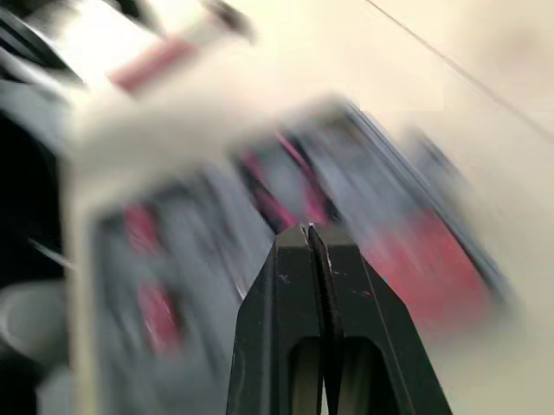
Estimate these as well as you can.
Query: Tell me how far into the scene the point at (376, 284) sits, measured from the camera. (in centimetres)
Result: 6.8 centimetres
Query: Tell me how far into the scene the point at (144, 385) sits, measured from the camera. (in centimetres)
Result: 20.6 centimetres
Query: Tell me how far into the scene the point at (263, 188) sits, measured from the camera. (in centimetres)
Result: 26.5 centimetres
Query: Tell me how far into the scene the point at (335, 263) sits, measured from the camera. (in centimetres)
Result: 7.0 centimetres
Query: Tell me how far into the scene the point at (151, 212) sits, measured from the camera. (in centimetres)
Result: 27.9 centimetres
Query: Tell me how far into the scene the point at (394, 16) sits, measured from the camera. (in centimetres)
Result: 37.6 centimetres
